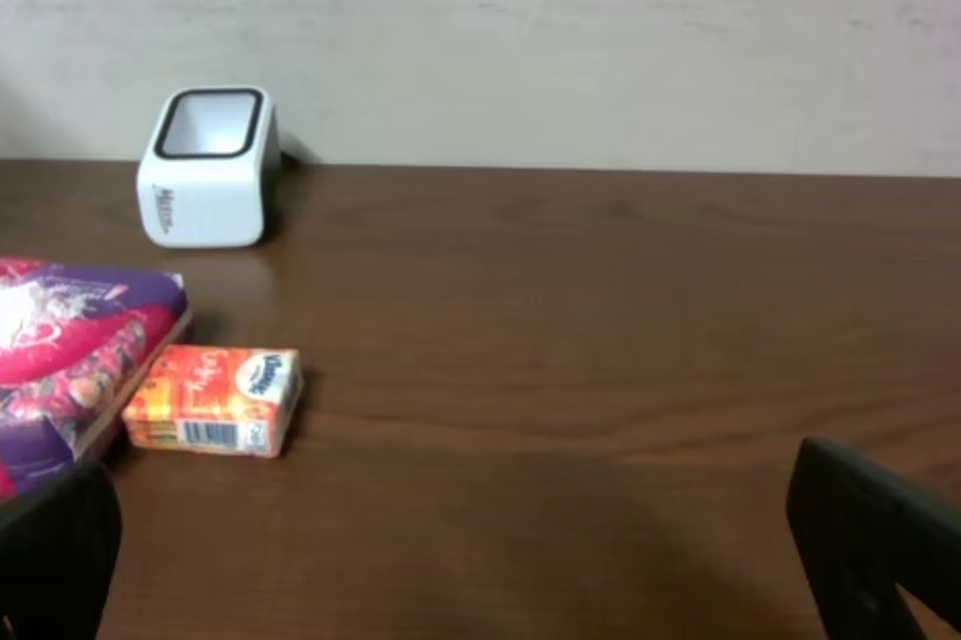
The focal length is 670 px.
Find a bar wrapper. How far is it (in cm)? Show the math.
Pixel: (214, 396)
Edge pixels: (136, 392), (295, 405)
Size in pixels = √((295 - 136)² + (405 - 392)²) = 160 px
True size ≈ 7.5 cm
Distance = focal length · true size / size in pixels = 670 · 7.5 / 160 = 31.4 cm
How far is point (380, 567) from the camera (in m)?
0.265
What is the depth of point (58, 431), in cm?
27.4
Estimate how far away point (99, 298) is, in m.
0.327
